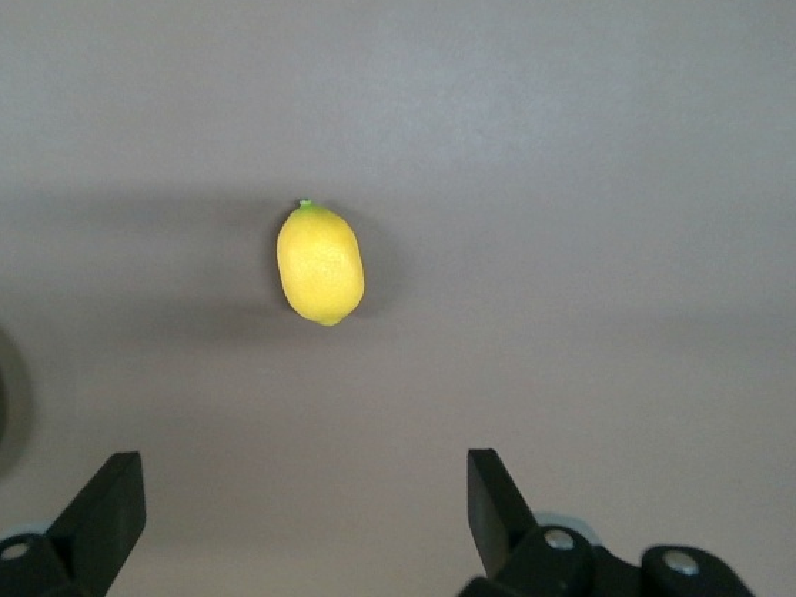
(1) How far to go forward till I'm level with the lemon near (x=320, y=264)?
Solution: The lemon near (x=320, y=264): 22.3 cm.
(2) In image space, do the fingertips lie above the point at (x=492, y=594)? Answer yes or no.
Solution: Yes.
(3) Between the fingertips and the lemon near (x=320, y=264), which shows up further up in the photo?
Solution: The lemon near (x=320, y=264) is further up in the photo.
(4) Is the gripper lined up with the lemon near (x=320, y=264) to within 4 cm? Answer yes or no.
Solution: Yes.
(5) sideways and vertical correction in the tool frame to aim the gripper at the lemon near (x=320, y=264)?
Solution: You'd move 0.3 cm left and 2.8 cm up.
